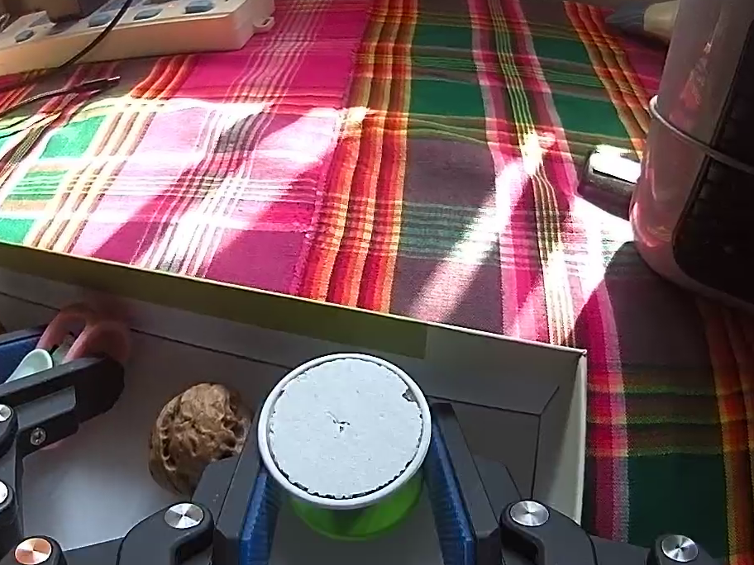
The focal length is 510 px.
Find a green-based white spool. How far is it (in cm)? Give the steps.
Position in the image: (345, 424)
Endpoints: (259, 446), (428, 446)
Apparent size = 428 - 259 = 169 px
True size ≈ 3.2 cm
Distance from the camera = focal length × true size / apparent size = 510 × 3.2 / 169 = 9.7 cm
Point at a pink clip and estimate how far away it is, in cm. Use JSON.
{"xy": [102, 334], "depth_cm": 13.6}
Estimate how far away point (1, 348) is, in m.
0.122
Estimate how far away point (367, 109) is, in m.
0.230
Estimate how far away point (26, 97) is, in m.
0.283
